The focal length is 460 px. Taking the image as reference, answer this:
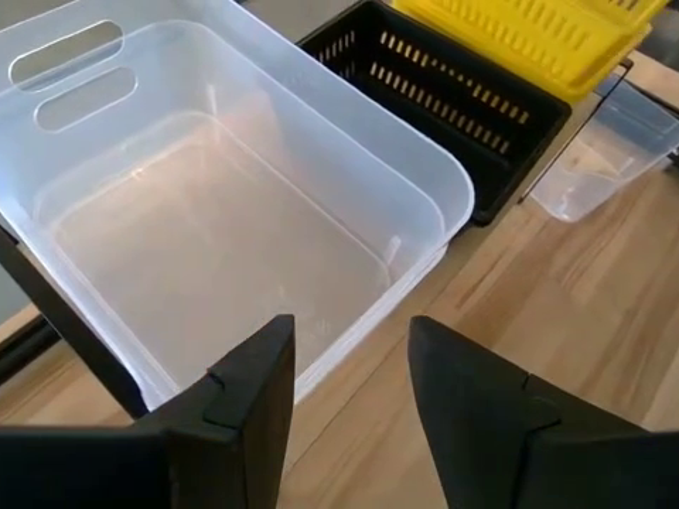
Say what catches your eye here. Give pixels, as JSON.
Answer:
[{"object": "clear baskets", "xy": [218, 212]}]

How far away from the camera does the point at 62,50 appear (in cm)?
20.9

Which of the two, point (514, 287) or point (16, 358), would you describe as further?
point (514, 287)

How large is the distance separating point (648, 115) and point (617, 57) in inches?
11.90

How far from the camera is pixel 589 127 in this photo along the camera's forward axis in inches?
22.91

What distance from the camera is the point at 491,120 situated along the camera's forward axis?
1.030 feet

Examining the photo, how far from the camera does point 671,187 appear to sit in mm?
555

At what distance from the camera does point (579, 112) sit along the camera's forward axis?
37.3cm

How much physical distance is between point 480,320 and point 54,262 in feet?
1.173

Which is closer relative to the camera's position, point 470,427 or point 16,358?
point 470,427

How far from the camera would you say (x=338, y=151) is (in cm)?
22.6

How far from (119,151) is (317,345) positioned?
0.161 meters

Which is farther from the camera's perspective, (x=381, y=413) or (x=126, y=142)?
(x=381, y=413)

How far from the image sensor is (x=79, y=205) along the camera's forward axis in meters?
0.256

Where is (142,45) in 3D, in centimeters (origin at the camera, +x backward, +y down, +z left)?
(-23.6, -11.0, 10.4)

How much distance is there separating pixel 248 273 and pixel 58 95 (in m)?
0.131

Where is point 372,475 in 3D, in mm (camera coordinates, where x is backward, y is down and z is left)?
(-354, 172, -25)

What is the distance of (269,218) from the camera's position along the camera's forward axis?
27.6 cm
